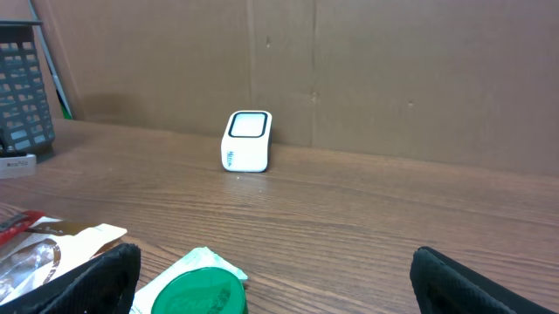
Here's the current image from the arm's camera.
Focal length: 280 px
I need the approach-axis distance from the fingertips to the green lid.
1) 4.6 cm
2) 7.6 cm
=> 2)
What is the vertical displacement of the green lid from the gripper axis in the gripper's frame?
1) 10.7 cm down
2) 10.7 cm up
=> 1)
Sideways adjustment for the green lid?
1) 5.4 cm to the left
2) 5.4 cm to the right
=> 1)
